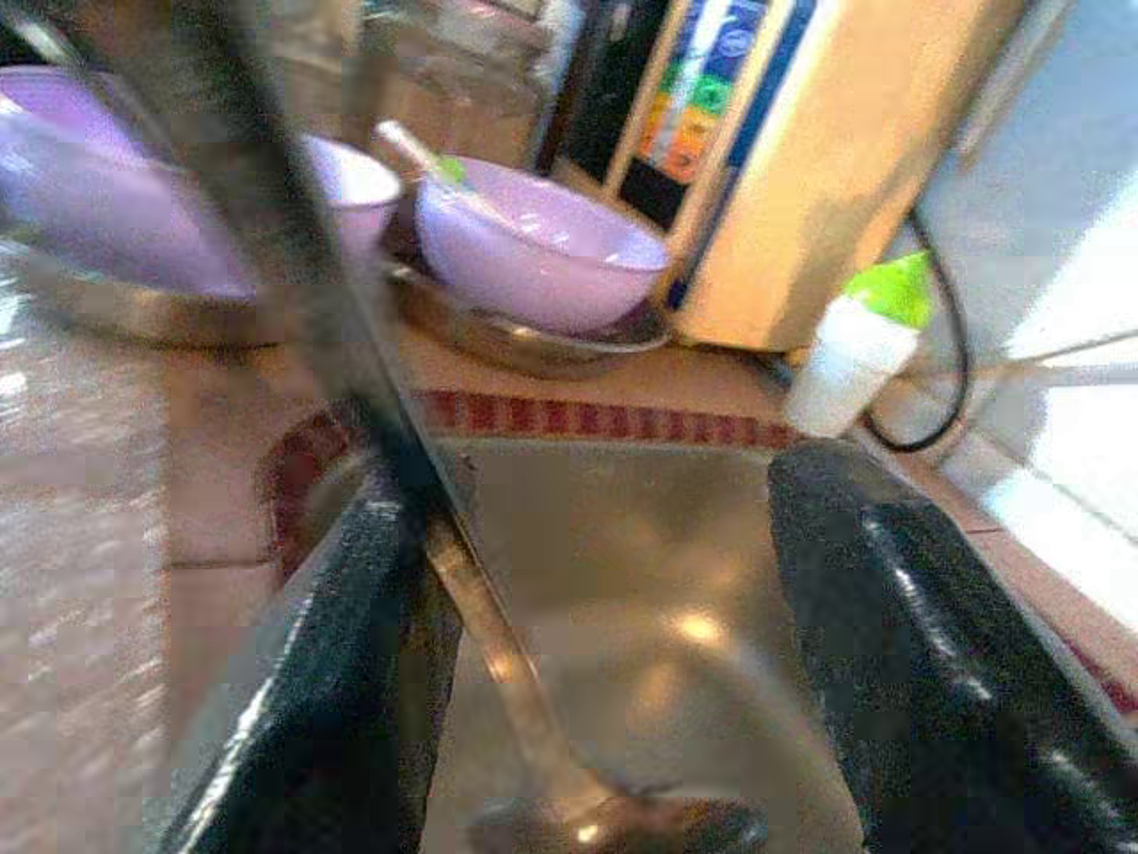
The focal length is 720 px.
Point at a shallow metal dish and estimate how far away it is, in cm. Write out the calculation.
Pixel: (504, 342)
Edge pixels: (402, 310), (652, 348)
Size in pixels = √((652 - 402)² + (348 - 310)²) = 253 px
True size ≈ 12.5 cm
Depth = focal length · true size / size in pixels = 720 · 12.5 / 253 = 35.6 cm
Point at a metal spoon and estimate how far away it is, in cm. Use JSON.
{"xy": [191, 63], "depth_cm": 5.1}
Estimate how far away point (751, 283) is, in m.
0.427
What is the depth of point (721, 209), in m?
0.406
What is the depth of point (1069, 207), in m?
0.405
